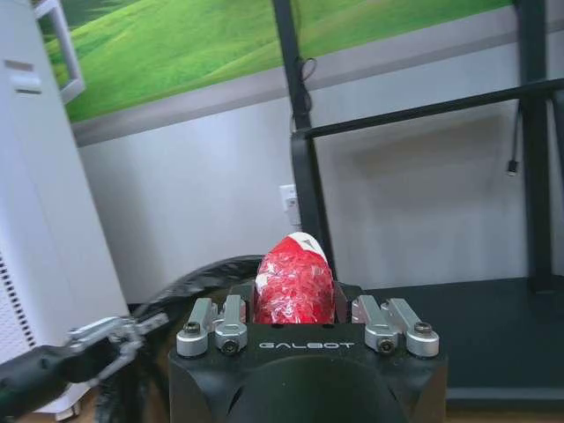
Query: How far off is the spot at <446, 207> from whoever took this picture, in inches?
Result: 38.2 inches.
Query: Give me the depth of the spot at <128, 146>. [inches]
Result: 46.5 inches.
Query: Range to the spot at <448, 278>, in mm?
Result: 1017 millimetres.
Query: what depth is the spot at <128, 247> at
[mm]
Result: 1297 millimetres.
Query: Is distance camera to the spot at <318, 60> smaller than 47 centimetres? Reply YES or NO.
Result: NO.
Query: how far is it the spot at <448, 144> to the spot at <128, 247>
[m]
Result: 1.136 metres.
